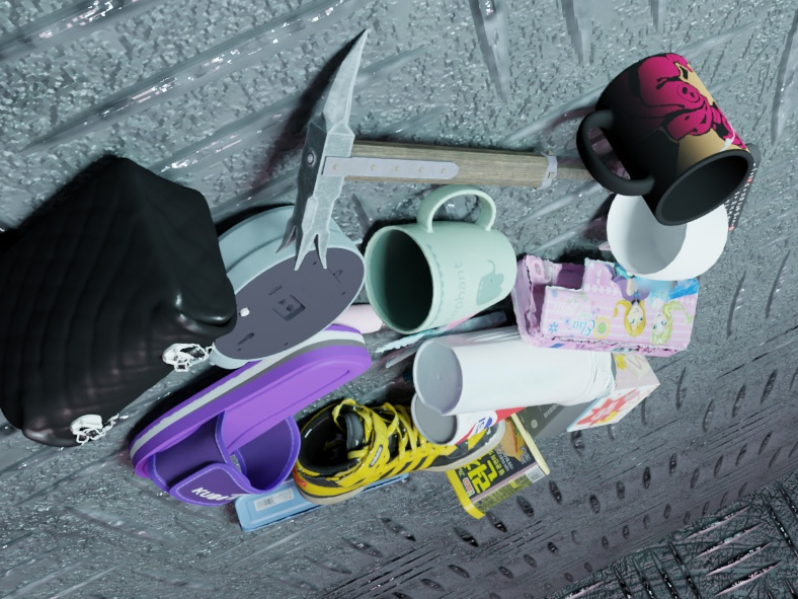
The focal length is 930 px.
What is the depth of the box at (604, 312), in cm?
91.0
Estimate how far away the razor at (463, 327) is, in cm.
96.4
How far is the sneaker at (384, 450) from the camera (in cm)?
98.0
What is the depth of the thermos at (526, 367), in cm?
91.3
